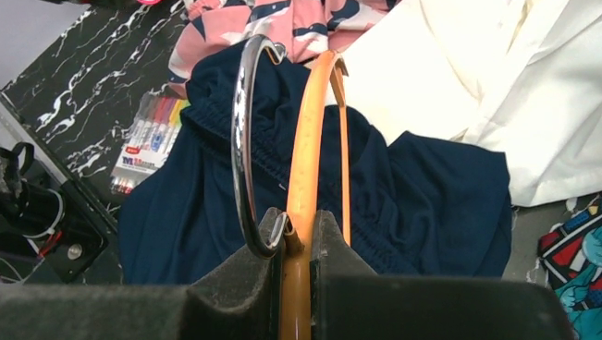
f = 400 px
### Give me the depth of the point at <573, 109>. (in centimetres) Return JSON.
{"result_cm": 35.5}

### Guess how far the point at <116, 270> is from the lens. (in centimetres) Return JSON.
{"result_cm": 49.4}

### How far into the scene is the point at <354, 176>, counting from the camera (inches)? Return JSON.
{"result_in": 13.8}

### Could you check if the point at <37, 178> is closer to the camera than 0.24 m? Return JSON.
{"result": false}

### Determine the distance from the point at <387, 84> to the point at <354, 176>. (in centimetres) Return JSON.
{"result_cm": 11.8}

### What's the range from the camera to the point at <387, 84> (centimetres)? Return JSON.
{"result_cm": 40.9}

